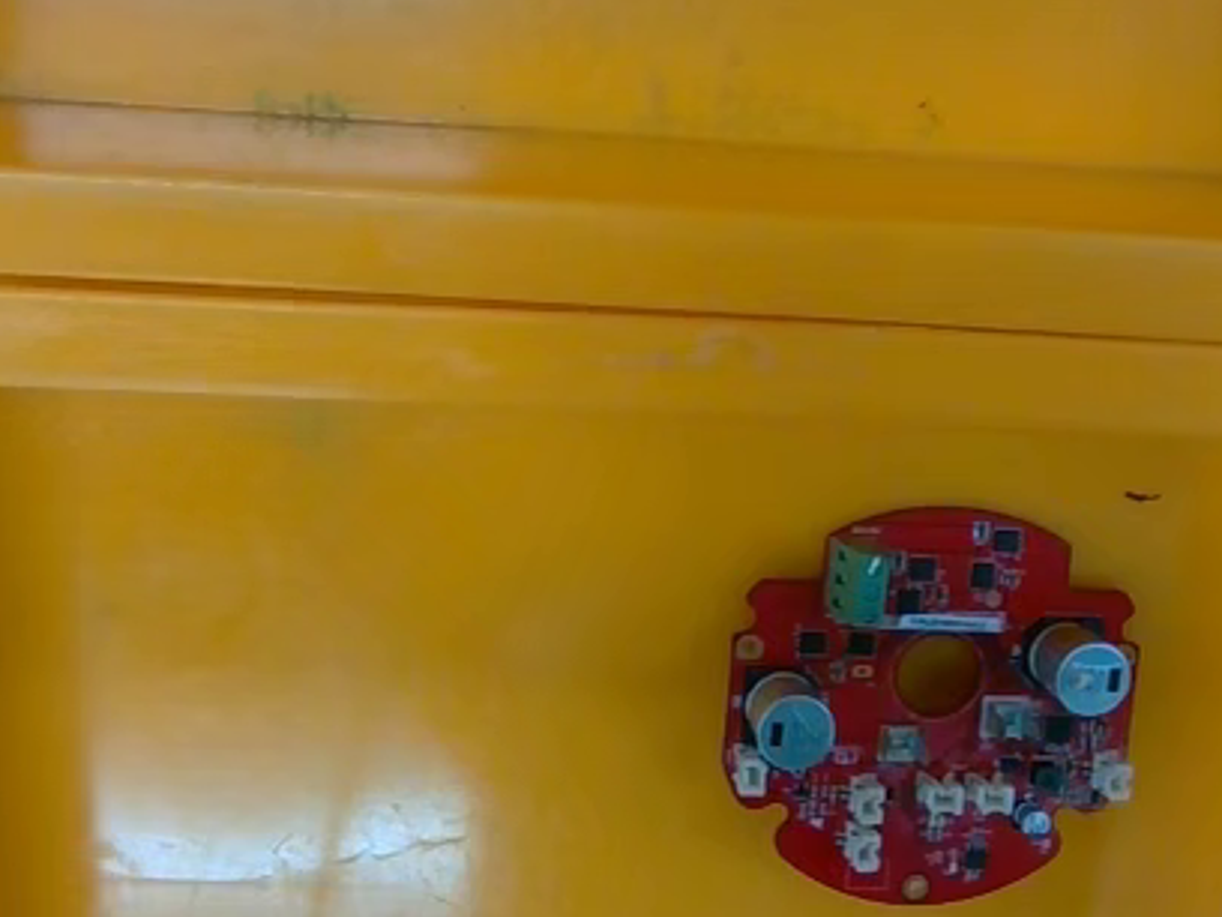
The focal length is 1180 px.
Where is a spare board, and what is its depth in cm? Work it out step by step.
Pixel: (935, 699)
Opposite edges: (728, 695), (1129, 715)
Size in pixels = √((1129 − 728)² + (715 − 695)²) = 401 px
Physical size ≈ 9.0 cm
Depth = focal length × physical size ÷ size in pixels = 1180 × 9.0 ÷ 401 = 26.5 cm
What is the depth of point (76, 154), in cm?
20.7
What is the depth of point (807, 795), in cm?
25.8
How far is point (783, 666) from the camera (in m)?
0.253
